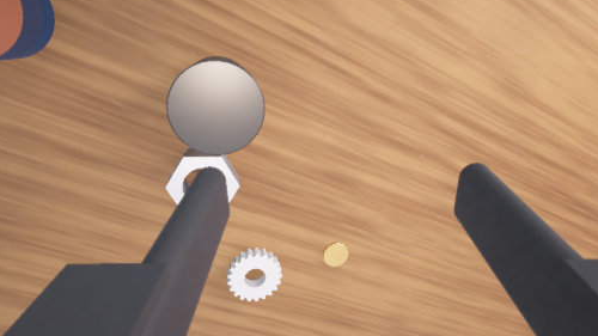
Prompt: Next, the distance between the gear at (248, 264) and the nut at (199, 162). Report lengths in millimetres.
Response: 87 millimetres or so.

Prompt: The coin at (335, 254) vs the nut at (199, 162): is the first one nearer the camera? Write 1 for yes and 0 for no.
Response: 0

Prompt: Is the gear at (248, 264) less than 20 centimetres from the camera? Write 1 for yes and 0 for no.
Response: 0

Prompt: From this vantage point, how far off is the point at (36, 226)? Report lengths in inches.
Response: 9.4 inches.

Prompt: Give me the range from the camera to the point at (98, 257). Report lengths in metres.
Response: The point at (98, 257) sits about 0.253 metres away.

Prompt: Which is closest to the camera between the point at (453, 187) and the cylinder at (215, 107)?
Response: That's the cylinder at (215, 107).

